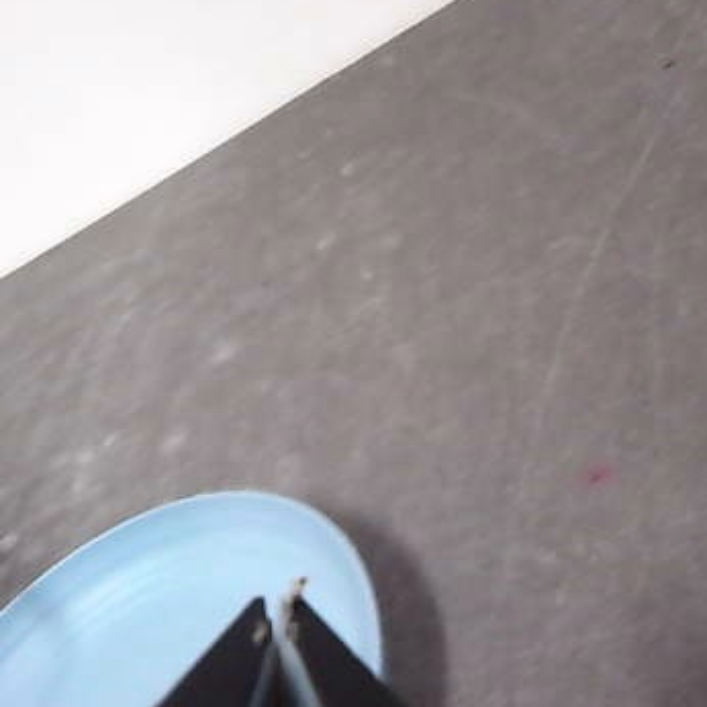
[INFO] the blue plate located at <90, 671> approach depth from fingertips: 17.5cm
[INFO] the blue plate located at <90, 671> in-plane end effector correction: 6.9cm left, 13.2cm down
